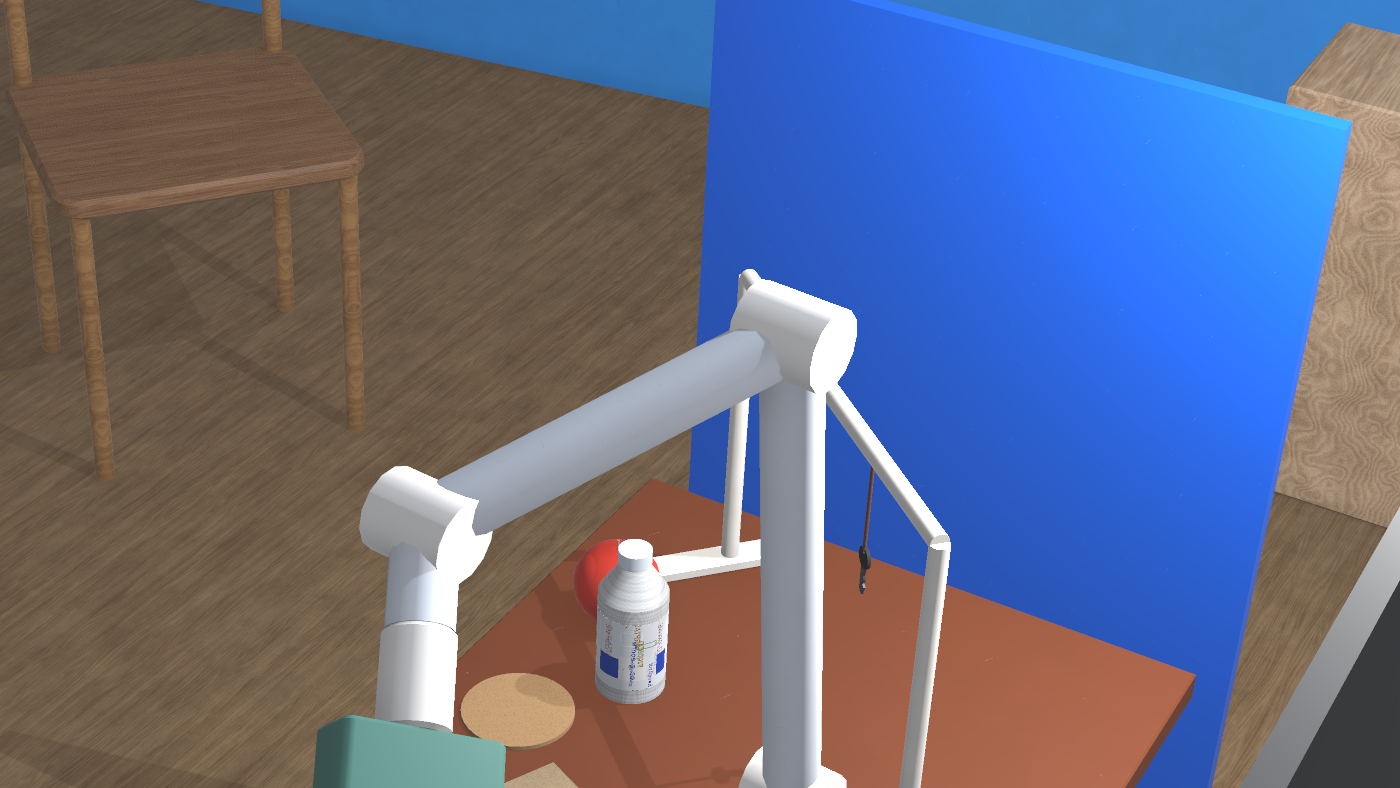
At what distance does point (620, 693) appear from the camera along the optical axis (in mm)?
2152

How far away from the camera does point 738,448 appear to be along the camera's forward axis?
7.417 ft

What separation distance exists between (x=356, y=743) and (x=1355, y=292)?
233.8 centimetres

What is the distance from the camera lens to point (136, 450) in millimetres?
3625

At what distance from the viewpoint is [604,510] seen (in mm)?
3552

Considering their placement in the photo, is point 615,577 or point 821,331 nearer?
point 821,331

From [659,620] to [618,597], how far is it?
0.143ft

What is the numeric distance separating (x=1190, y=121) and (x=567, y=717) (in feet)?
2.449

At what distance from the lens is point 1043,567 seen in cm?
239.3

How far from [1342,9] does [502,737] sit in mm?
2593

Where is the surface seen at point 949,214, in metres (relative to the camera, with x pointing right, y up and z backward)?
(0.231, 0.166, -2.261)

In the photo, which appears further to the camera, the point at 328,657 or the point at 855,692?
the point at 328,657

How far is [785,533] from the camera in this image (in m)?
1.650

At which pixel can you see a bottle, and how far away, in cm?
(632, 627), 211.1 cm

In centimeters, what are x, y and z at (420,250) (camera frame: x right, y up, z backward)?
(-47.9, 24.6, -417.6)

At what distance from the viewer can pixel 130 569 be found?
337.9 cm

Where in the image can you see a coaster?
(518, 710)

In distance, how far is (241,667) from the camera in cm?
321.1

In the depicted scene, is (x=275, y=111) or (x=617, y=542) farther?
(x=275, y=111)
